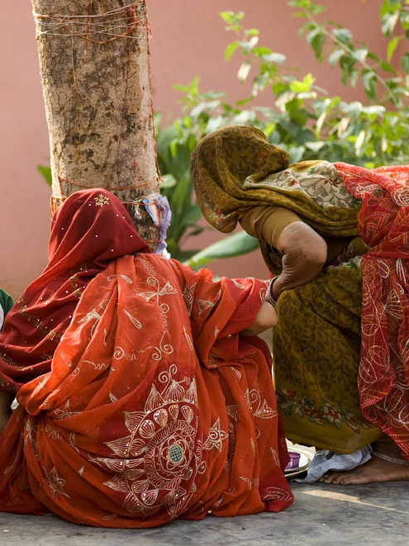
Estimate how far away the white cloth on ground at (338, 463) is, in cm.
668.0
